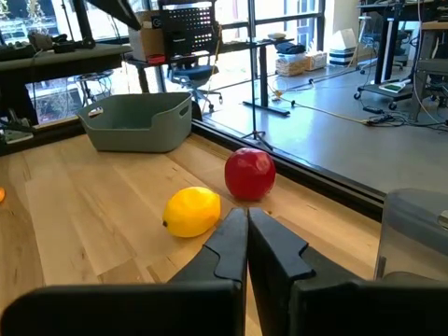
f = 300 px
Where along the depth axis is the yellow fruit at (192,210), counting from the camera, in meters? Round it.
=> 0.32 meters
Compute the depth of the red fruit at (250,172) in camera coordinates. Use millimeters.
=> 368 millimeters
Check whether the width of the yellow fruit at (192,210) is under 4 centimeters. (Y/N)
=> N
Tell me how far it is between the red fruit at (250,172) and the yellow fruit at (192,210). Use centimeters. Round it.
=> 9 centimeters
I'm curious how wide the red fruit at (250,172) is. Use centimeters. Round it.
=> 6 centimeters
